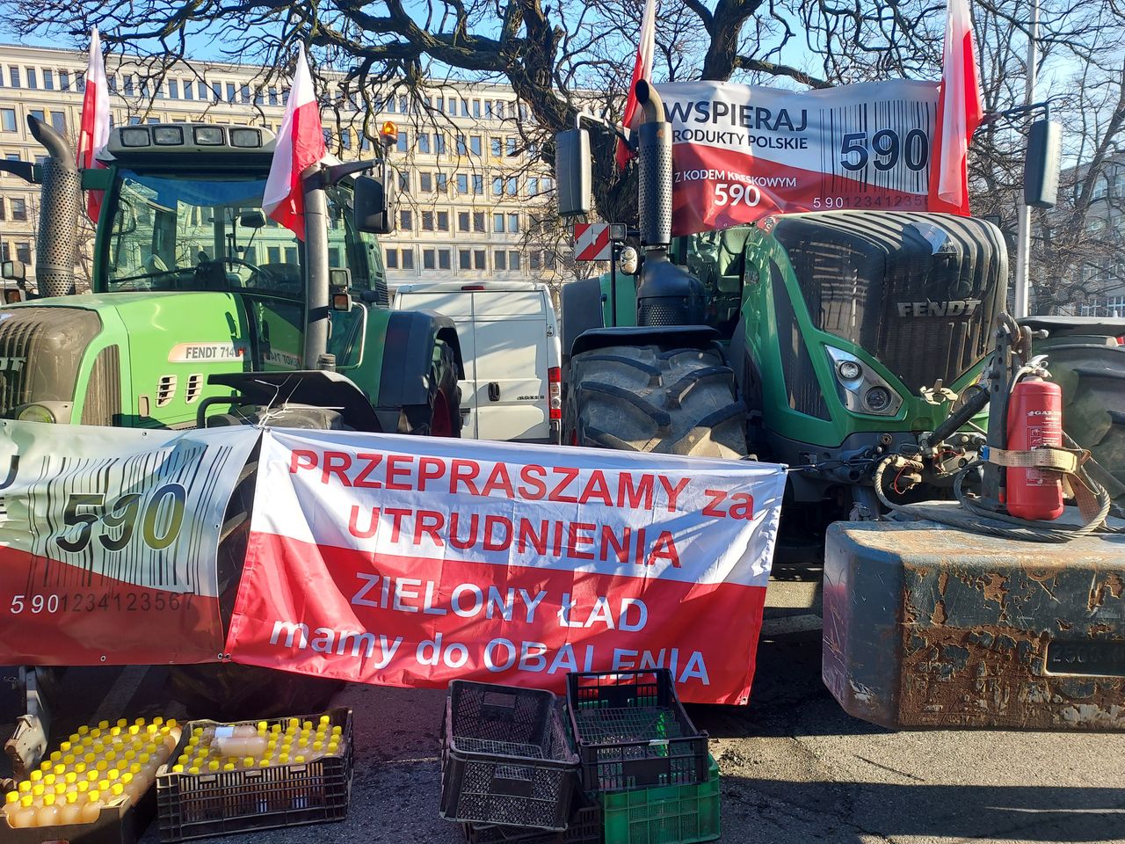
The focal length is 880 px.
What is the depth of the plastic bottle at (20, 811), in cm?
308.2
